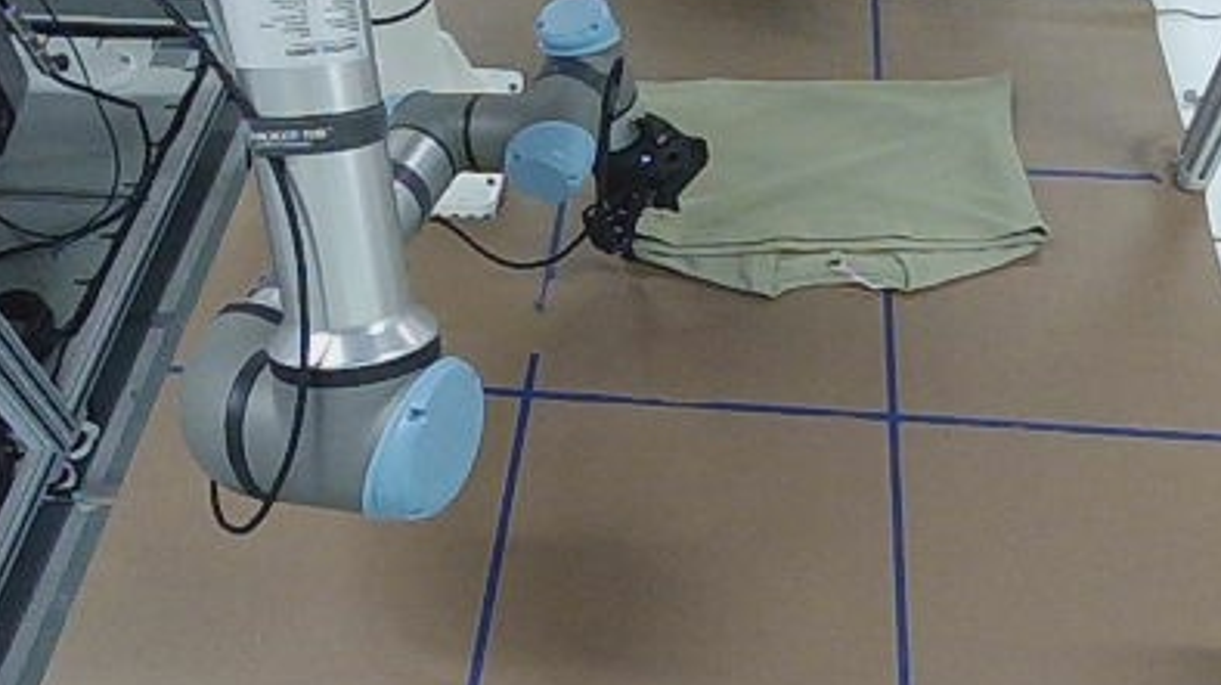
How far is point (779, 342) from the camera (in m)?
1.293
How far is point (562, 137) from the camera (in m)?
1.032
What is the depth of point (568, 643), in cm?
108.5
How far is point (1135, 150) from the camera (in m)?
1.484
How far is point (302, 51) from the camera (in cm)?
67.1
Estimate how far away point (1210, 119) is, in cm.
135.4
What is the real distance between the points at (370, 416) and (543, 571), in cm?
40.5
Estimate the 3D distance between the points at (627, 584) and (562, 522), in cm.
9.8
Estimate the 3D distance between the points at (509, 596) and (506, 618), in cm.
2.4
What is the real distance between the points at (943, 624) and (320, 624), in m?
0.595
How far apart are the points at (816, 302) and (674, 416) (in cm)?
23.3
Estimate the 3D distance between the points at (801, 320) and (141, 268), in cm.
163.8
